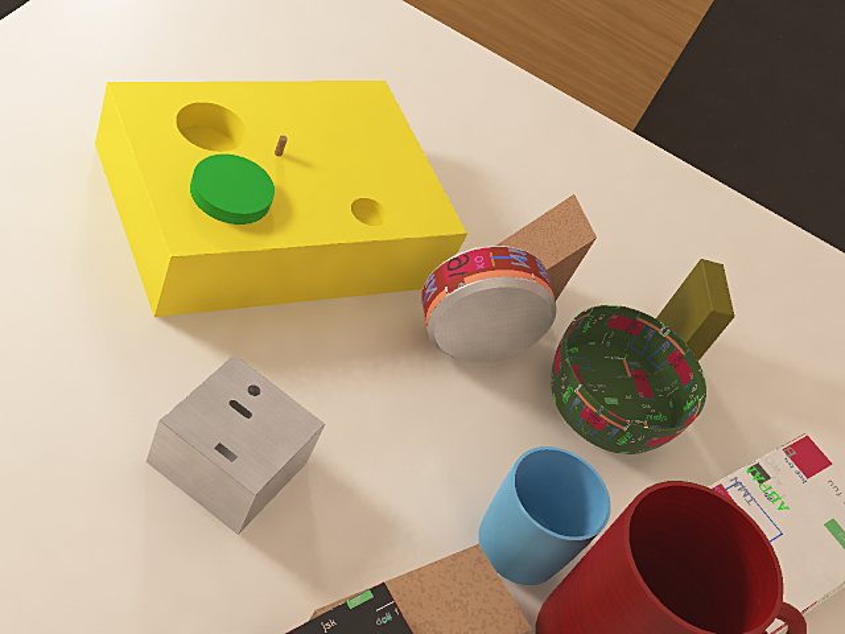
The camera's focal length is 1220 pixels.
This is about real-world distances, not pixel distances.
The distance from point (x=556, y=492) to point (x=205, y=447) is 8.5 inches.
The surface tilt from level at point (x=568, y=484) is 87 degrees.
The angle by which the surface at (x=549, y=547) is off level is 88 degrees.
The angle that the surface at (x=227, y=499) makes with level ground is 90 degrees.
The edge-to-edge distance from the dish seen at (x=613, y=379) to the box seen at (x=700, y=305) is 0.3 inches.
